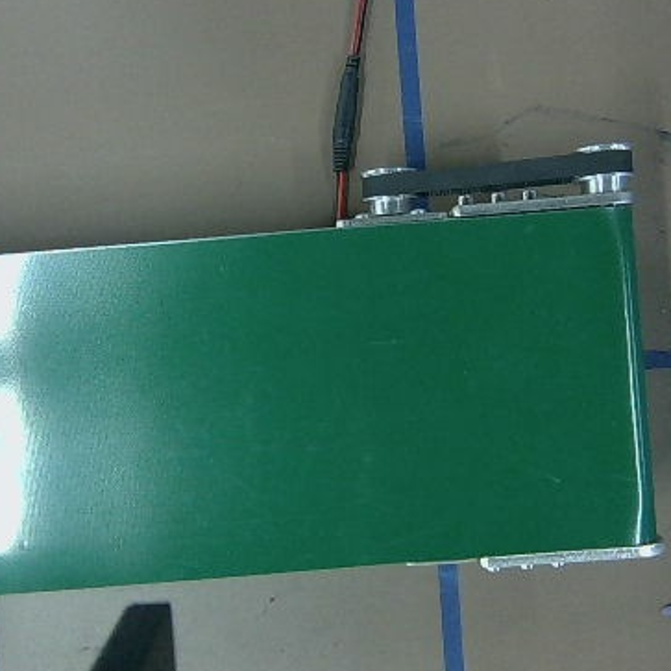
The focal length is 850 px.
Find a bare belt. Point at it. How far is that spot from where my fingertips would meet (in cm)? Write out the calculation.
Where the fingertips would meet: pixel (429, 615), depth ≈ 16.0 cm
Bare belt: pixel (215, 413), depth ≈ 38.1 cm
Forward = object depth − fingertip depth = 38.1 − 16.0 = 22.1 cm
Right of the fingertips ≈ -8.0 cm
Down from the fingertips ≈ -0.7 cm
Total distance = √(forward² + right² + down²) = √(22.1² + (-8.0)² + (-0.7)²) = 23.5 cm
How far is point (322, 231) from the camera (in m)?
0.380
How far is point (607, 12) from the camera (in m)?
0.444
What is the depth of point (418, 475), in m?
0.380
